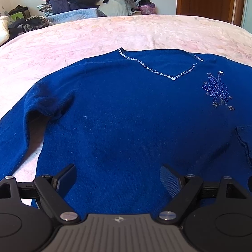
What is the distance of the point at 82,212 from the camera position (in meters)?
0.162

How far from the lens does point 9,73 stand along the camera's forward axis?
380 millimetres

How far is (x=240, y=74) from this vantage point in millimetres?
306

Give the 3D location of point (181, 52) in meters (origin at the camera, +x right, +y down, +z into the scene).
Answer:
(0.138, -0.181, 0.368)

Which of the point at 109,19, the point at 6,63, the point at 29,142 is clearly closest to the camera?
the point at 29,142

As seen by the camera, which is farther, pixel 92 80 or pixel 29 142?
pixel 92 80

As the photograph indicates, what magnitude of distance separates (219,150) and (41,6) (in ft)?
6.745

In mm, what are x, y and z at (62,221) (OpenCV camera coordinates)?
(-24, 37, 54)

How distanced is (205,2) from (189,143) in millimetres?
2546

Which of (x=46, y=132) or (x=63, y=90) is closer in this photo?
(x=46, y=132)

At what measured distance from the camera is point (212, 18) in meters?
1.865

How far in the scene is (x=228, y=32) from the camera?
1.694ft

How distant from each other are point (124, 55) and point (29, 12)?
2750mm

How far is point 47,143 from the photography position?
22.5cm

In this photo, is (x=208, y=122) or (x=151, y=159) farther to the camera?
(x=208, y=122)

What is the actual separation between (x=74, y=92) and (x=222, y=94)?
0.893ft

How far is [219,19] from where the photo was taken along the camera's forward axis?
1858 millimetres

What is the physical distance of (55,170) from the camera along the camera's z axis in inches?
7.79

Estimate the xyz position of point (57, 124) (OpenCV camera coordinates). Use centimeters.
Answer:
(-10.7, -0.3, 24.6)

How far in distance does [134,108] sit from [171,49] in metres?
0.226

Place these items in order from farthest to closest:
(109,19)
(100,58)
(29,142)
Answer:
(109,19)
(100,58)
(29,142)

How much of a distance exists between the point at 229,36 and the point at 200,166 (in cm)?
58.7

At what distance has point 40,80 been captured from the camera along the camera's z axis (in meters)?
0.321
